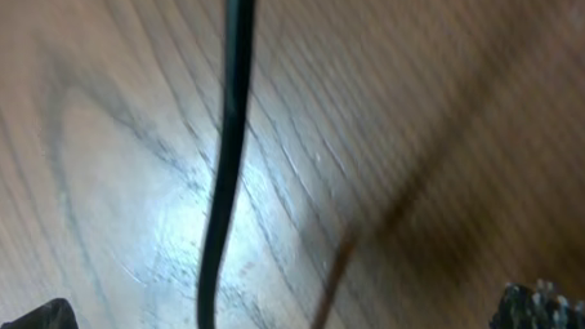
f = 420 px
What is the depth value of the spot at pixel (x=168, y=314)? 168 millimetres or so.
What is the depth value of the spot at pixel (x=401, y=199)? 141 millimetres or so.
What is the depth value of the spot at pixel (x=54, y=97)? 179 millimetres or so.
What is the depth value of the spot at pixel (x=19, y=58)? 184 millimetres or so.
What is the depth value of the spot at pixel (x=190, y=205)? 163 millimetres or so.
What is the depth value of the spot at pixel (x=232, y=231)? 158 millimetres or so.
